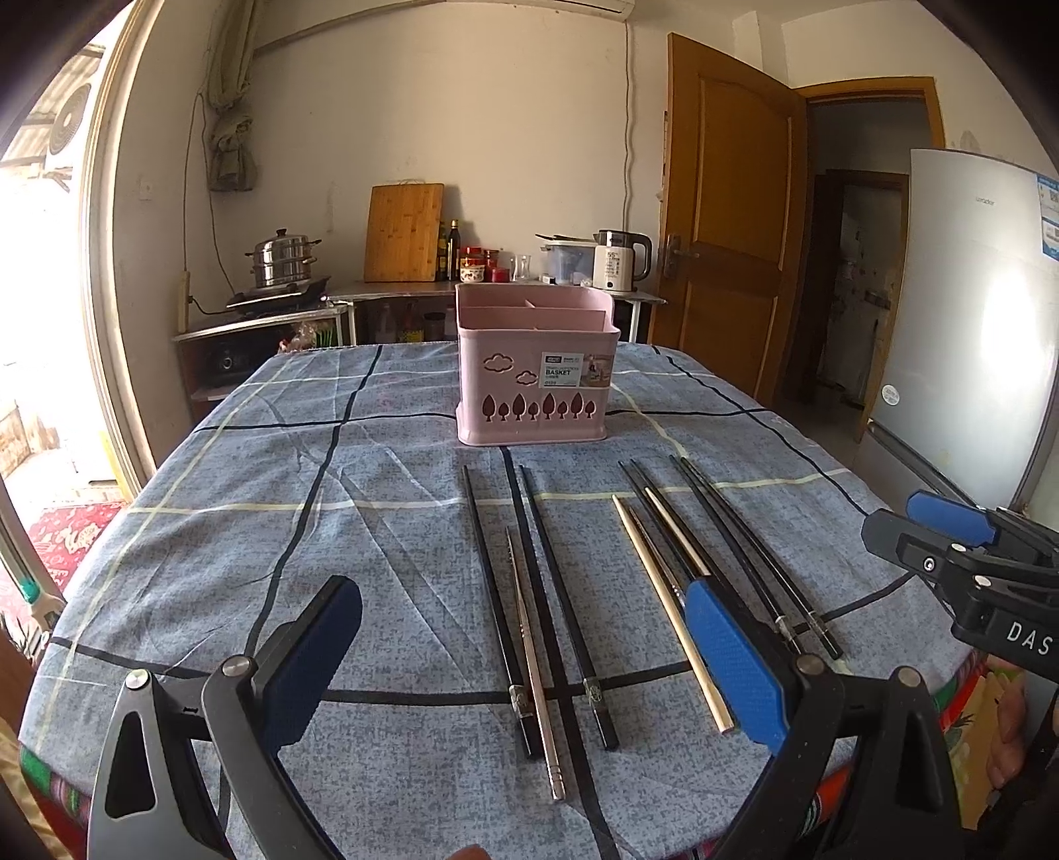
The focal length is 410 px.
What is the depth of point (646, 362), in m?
0.656
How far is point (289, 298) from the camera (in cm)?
113.5
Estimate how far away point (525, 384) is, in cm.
36.2
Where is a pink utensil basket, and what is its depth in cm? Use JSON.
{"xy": [538, 347], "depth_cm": 34.5}
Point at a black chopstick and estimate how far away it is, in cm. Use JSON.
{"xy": [594, 690], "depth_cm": 17.1}
